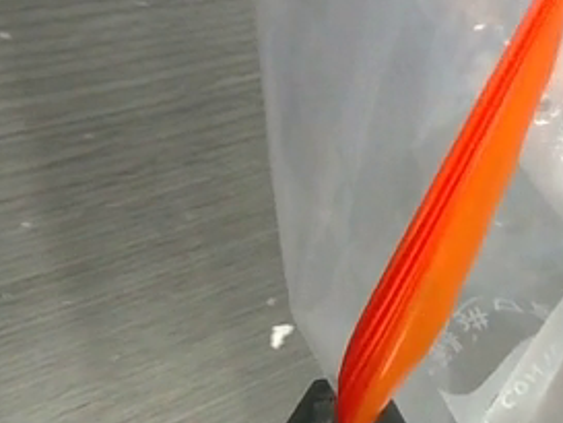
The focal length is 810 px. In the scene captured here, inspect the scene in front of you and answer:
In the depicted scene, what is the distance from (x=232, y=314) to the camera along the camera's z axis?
282 mm

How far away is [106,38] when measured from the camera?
0.849 ft

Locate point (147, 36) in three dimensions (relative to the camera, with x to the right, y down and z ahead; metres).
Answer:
(-0.041, -0.054, 0.267)

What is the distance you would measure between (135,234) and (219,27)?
75 mm

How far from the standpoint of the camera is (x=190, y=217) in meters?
0.273

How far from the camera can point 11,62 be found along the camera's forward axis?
9.55 inches

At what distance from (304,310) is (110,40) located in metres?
0.113

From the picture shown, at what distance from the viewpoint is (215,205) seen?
0.279 meters

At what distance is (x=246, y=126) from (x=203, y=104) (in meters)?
0.018

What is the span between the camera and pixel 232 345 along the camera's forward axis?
0.282 metres

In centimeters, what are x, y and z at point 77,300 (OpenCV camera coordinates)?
(-6.2, 2.7, 25.1)

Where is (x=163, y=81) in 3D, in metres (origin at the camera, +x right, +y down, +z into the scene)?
(-0.037, -0.041, 0.270)

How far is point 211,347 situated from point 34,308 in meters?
0.062

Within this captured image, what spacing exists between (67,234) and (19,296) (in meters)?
0.023

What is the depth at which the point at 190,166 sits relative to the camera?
274 mm

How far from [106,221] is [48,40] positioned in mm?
55

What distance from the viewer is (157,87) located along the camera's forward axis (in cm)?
26.8

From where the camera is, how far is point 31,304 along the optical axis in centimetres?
24.3
